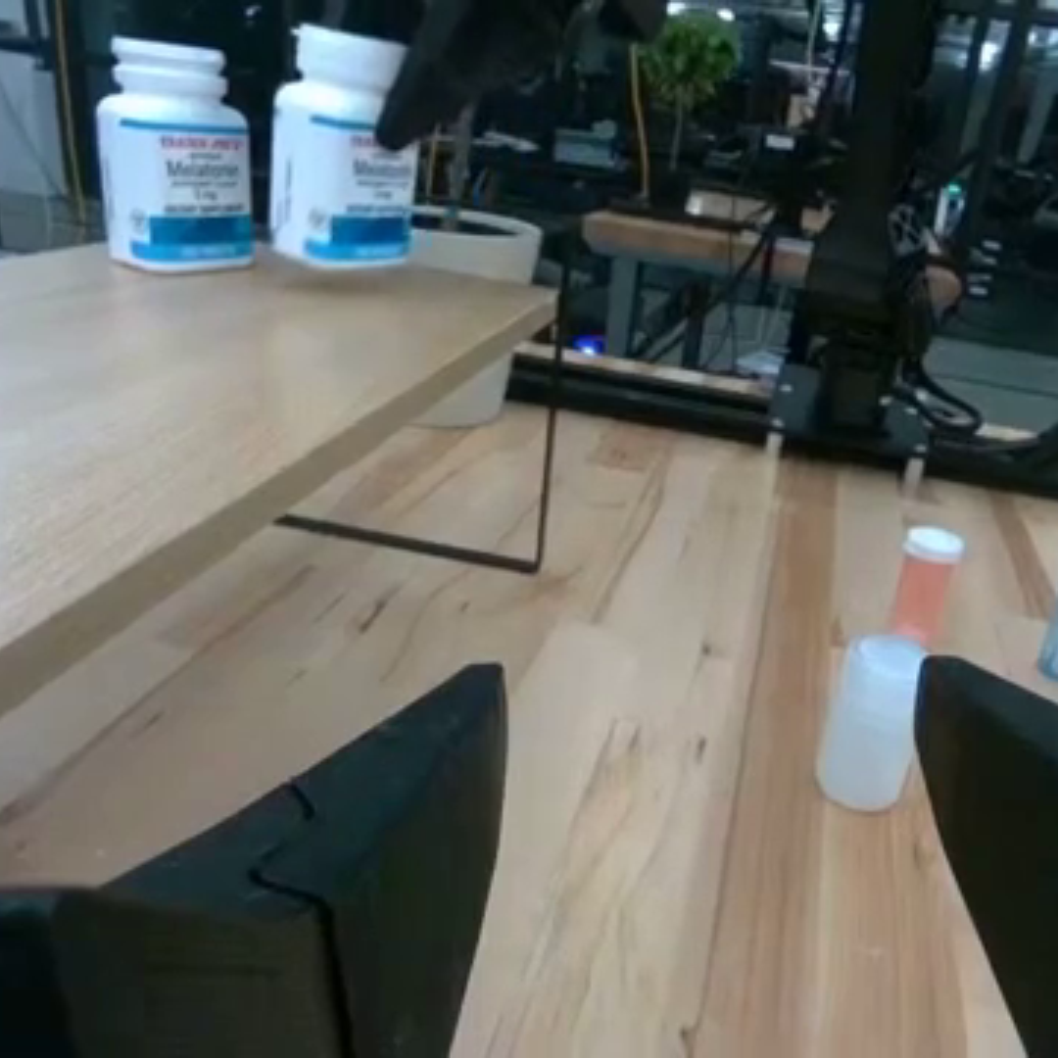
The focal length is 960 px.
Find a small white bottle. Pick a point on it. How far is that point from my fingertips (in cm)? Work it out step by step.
Where the fingertips would meet: at (711, 708), depth ≈ 11.0 cm
Small white bottle: at (174, 136), depth ≈ 35.9 cm
Forward = object depth − fingertip depth = 35.9 − 11.0 = 24.9 cm
Right of the fingertips ≈ -18.1 cm
Down from the fingertips ≈ -17.3 cm
Straight-line distance = √(forward² + right² + down²) = √(24.9² + (-18.1)² + (-17.3)²) = 35.3 cm
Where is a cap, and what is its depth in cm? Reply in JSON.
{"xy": [930, 545], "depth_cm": 45.0}
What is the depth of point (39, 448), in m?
0.206
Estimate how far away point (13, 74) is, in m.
3.275
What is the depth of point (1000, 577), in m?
0.575
